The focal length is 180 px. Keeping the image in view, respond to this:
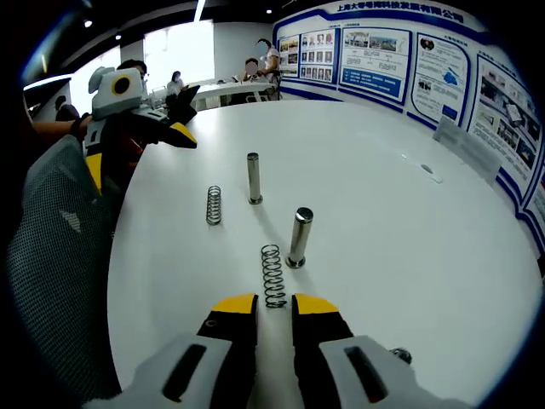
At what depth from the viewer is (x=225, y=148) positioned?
316 mm

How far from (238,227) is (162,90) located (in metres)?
4.465

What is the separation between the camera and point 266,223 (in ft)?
0.606

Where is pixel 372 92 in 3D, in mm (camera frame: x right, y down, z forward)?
(1270, -1544, 1734)

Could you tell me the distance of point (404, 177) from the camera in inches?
10.52

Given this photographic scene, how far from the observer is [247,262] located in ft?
0.496

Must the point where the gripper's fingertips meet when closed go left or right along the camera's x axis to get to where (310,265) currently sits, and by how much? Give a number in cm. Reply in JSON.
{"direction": "right", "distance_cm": 2.6}

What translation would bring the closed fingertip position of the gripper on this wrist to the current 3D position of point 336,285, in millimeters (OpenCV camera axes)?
(47, 1, 10)

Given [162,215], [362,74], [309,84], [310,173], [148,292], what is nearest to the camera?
[148,292]

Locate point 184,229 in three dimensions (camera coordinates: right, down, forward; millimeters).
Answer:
(-98, 21, 175)

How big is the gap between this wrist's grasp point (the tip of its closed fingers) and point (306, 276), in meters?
0.028

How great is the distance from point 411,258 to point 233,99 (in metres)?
2.656

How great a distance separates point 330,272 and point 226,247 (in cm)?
9.7

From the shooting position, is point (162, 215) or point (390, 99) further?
point (390, 99)

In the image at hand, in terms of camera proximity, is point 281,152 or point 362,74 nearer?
point 281,152

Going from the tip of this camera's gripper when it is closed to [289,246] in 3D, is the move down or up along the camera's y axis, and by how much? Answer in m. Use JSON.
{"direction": "up", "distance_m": 0.028}

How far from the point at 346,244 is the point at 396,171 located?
223 mm

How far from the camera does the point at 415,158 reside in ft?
1.138

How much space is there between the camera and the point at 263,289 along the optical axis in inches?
5.24

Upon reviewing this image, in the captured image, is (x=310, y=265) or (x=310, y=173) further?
(x=310, y=173)

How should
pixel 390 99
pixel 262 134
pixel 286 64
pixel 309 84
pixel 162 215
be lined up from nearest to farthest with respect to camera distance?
pixel 162 215, pixel 262 134, pixel 390 99, pixel 309 84, pixel 286 64

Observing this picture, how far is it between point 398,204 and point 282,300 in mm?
204

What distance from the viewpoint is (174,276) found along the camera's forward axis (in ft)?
0.443

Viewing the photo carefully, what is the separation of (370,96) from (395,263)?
2.543m

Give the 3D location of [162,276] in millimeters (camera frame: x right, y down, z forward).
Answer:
(-104, 61, 133)

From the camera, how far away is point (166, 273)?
136 mm

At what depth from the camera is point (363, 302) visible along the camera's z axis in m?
0.121
